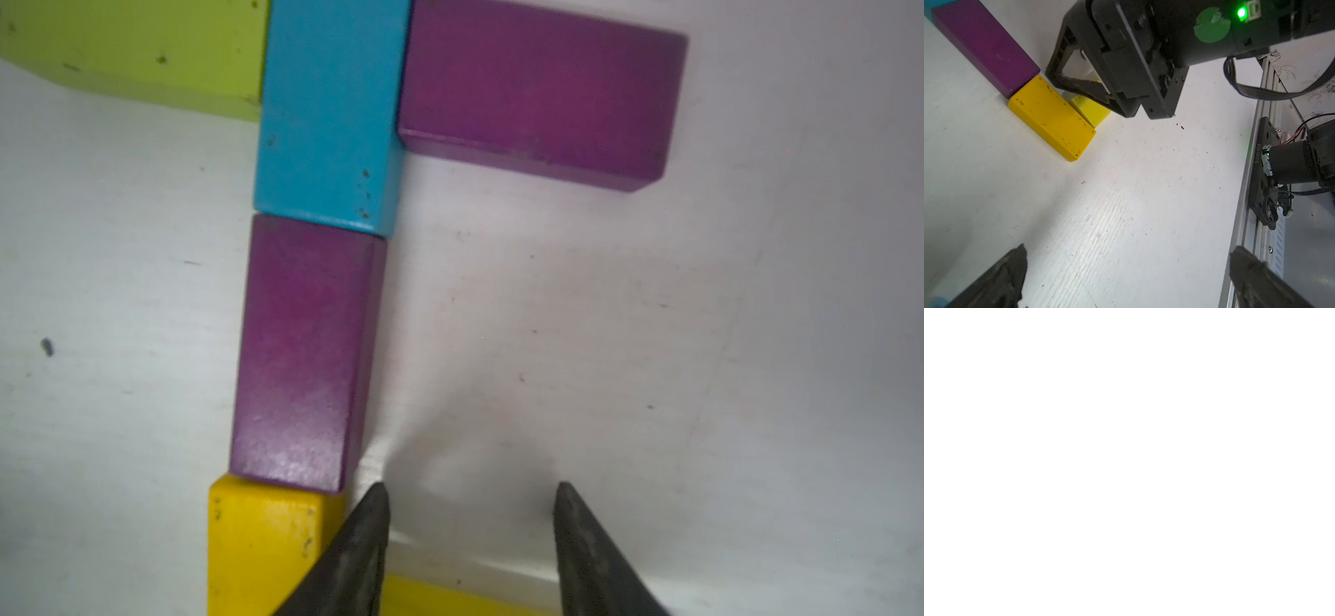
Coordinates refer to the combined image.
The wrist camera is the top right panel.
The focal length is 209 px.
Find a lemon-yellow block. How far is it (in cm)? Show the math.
Pixel: (1091, 108)
Opposite edges: (1077, 94), (1103, 120)
Apparent size = √((1103 − 1077)² + (120 − 94)²) = 37 px
Actual size ≈ 2.9 cm
Distance from the camera = focal length × actual size / apparent size = 209 × 2.9 / 37 = 16.4 cm
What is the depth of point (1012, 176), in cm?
14.0
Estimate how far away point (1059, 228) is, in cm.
15.0
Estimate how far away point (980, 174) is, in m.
0.129
